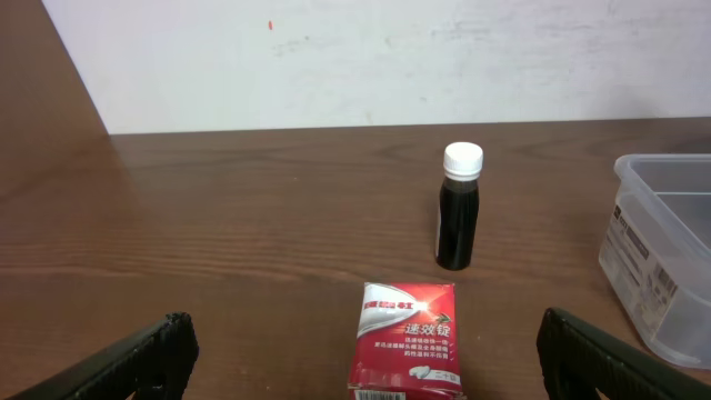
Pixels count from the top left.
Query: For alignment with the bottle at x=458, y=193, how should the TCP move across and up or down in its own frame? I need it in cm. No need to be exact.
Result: right: 8 cm; down: 5 cm
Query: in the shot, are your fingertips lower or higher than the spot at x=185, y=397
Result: higher
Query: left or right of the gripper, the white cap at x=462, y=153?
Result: right
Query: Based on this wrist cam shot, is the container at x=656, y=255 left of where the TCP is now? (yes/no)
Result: no
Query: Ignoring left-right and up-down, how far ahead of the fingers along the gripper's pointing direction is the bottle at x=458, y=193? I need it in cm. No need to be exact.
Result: 19 cm
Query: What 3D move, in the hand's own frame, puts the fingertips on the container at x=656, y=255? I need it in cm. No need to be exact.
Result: right: 19 cm; down: 6 cm; forward: 12 cm
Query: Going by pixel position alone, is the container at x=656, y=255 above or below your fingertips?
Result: above
